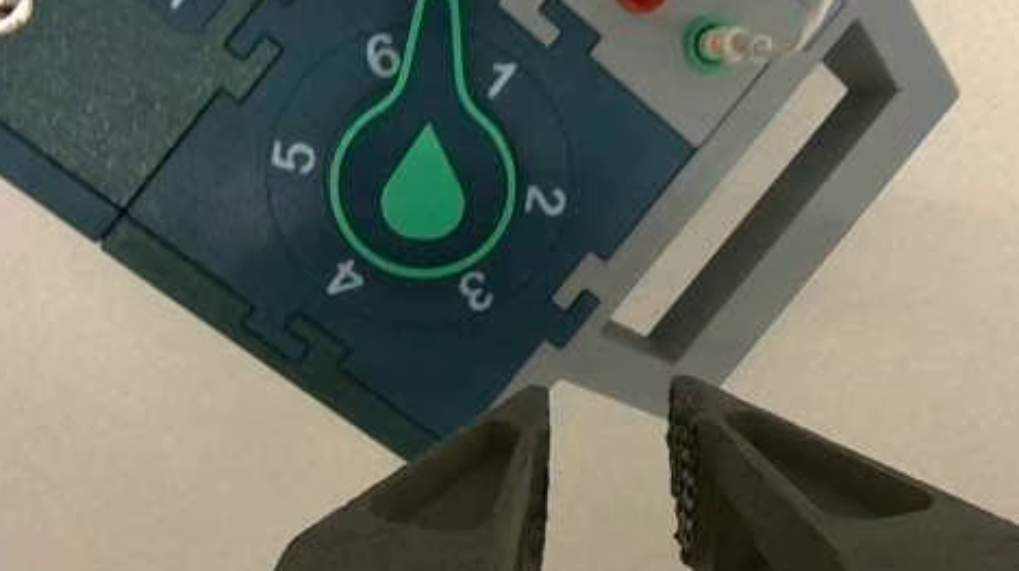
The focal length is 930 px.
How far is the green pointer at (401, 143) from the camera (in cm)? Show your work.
Actual size ≈ 3.7 cm
Edges: (329, 168), (487, 115)
Apparent size = √((487 − 329)² + (168 − 115)²) = 167 px
Distance = focal length × actual size / apparent size = 930 × 3.7 / 167 = 20.6 cm
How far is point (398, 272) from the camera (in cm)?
20.8
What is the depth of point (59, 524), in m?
0.313
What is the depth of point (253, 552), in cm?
32.7
